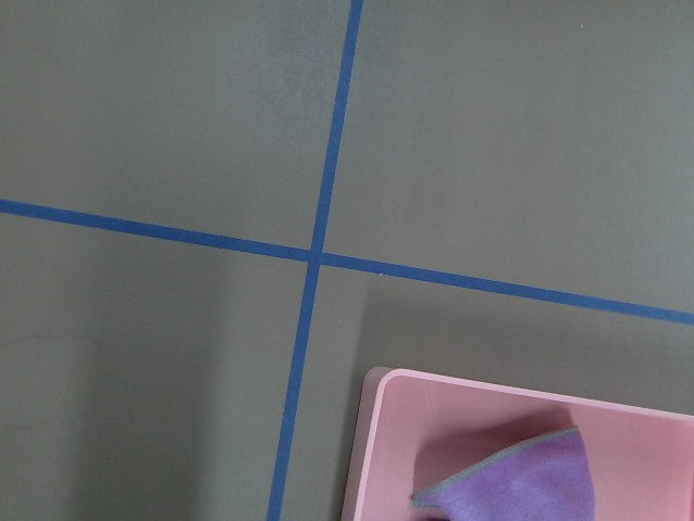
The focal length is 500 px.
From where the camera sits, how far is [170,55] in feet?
1.355

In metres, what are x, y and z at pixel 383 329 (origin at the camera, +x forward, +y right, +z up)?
(0.416, 0.029, -0.059)

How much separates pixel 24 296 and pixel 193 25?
0.838 ft

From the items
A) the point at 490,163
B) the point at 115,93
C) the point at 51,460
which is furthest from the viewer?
the point at 490,163

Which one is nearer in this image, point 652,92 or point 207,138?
point 207,138

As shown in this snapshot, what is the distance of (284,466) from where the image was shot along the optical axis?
1.301ft

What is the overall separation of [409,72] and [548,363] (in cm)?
28.0

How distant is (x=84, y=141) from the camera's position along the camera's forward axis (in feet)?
1.306

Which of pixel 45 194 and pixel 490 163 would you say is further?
pixel 490 163

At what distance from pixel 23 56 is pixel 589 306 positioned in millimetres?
516

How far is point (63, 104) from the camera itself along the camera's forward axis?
15.68 inches

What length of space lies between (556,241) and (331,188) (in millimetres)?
205

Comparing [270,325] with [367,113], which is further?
[367,113]

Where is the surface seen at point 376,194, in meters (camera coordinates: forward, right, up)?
(0.426, 0.024, 0.054)

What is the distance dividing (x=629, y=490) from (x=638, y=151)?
301mm

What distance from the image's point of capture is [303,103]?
1.391 feet

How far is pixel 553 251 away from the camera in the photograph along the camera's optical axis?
44.3cm

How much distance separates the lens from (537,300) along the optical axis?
43.7cm

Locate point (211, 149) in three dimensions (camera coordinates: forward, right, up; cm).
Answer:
(41.1, -11.2, 9.0)

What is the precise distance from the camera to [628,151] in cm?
46.1

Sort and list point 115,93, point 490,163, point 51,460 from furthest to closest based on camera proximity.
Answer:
point 490,163 → point 115,93 → point 51,460

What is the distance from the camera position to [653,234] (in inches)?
18.00

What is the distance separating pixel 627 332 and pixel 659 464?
0.116 metres
